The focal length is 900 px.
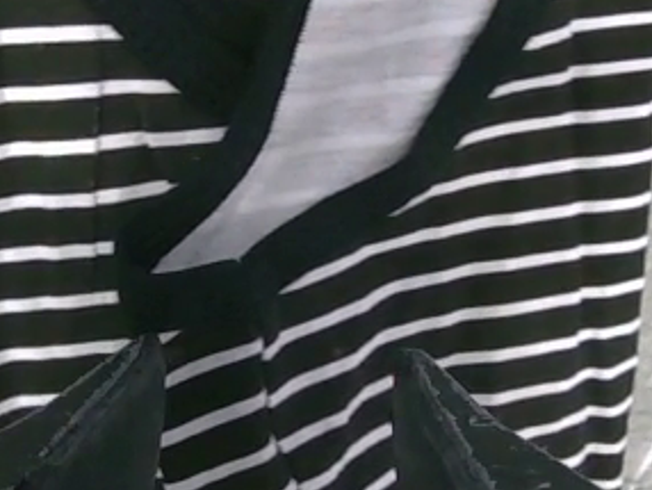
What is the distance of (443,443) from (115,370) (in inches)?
2.00

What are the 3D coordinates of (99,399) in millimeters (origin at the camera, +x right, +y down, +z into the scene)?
(-29, 20, 114)

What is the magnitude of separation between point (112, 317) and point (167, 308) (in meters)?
0.011

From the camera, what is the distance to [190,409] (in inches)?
6.64

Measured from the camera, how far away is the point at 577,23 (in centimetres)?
18.0

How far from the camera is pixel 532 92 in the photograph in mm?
182

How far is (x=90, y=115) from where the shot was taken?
161 mm

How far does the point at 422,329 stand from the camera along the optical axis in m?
0.188

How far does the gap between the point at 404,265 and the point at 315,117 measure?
0.117 ft

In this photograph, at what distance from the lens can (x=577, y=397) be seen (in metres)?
0.202

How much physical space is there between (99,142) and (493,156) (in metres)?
0.078

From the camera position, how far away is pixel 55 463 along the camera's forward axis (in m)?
0.093

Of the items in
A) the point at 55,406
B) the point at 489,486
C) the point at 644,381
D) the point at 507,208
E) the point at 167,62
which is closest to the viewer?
the point at 489,486

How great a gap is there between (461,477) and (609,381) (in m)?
0.123

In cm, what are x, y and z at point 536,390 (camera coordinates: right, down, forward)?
(4.7, 3.2, 19.8)

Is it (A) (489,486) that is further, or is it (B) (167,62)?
(B) (167,62)

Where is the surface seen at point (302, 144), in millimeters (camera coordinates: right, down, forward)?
(-5, -19, 171)

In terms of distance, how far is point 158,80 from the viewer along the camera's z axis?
0.532ft

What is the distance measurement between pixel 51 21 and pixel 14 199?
32 millimetres

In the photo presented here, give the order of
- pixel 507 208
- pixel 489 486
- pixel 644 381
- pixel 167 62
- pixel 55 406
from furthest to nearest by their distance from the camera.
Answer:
pixel 644 381 → pixel 507 208 → pixel 167 62 → pixel 55 406 → pixel 489 486

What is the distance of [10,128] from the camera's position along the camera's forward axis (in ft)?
0.518

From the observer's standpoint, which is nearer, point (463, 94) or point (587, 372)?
point (463, 94)

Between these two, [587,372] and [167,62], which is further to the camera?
[587,372]
